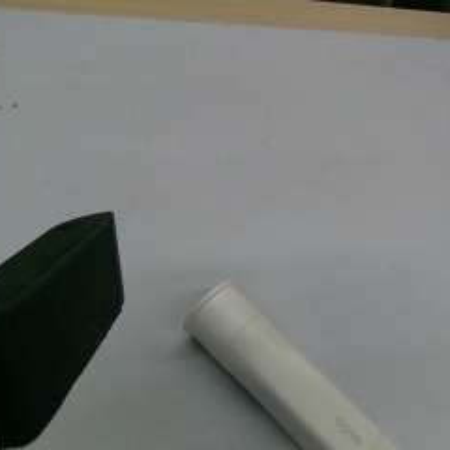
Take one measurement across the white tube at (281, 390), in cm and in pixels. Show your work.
True size ~ 2.4 cm
Endpoints: (264, 408), (311, 361)
Size in the image = sqrt((311 - 264)**2 + (408 - 361)**2) = 66 px
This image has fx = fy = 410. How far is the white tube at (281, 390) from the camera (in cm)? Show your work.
Depth = focal length * true size / size in the image = 410 * 2.4 / 66 = 14.9 cm
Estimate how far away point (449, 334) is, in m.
0.195
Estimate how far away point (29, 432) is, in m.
0.064
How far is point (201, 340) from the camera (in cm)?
15.6
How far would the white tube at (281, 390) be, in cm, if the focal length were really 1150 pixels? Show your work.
Depth = focal length * true size / size in the image = 1150 * 2.4 / 66 = 41.8 cm
